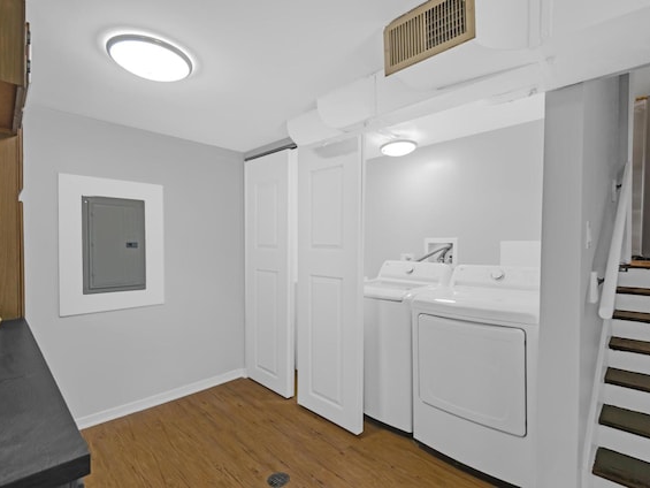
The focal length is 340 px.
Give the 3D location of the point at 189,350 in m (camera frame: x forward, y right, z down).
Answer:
(3.03, -1.20, 0.94)

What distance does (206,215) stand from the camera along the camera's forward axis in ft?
10.3

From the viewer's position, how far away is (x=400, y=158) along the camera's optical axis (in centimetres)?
361

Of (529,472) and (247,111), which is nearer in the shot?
(529,472)

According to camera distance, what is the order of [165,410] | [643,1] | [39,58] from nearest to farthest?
[643,1] → [39,58] → [165,410]

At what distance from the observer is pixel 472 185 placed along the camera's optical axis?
3068mm

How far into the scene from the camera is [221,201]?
3.22m

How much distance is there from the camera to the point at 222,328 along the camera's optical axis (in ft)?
10.7

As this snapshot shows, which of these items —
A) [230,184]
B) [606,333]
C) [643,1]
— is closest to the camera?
[643,1]

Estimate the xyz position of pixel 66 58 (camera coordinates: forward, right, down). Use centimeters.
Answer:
(171, -129, -92)

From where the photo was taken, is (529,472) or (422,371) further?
(422,371)

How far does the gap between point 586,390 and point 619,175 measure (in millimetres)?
1694

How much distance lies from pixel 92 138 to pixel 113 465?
2183 mm

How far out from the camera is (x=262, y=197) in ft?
10.3

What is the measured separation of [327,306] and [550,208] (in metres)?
1.54

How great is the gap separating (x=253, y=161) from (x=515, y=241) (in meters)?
2.40

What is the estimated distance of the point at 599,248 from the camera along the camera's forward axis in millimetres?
1923

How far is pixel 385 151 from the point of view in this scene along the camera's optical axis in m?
2.98

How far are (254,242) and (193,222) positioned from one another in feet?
1.86

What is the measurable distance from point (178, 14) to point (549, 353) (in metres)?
2.18

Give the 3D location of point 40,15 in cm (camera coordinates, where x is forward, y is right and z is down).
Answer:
(139, -115, -92)

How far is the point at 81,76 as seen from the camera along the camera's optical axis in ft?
6.24
